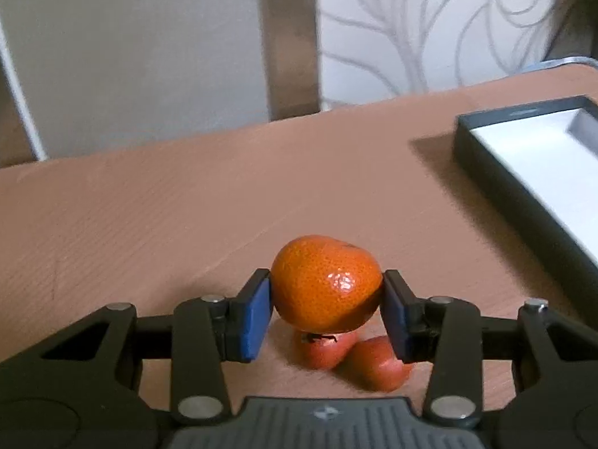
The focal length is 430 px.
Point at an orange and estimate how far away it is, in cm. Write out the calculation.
Position in the image: (327, 284)
Endpoints: (320, 334), (330, 238)
Apparent span = sqrt((330 - 320)^2 + (334 - 238)^2) = 97 px
Physical span: about 3.2 cm
Depth = focal length * physical span / apparent span = 430 * 3.2 / 97 = 14.2 cm
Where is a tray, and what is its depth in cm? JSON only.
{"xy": [578, 184], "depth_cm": 33.5}
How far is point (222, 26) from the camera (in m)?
0.403
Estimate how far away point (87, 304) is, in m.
0.246
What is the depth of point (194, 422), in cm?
5.8
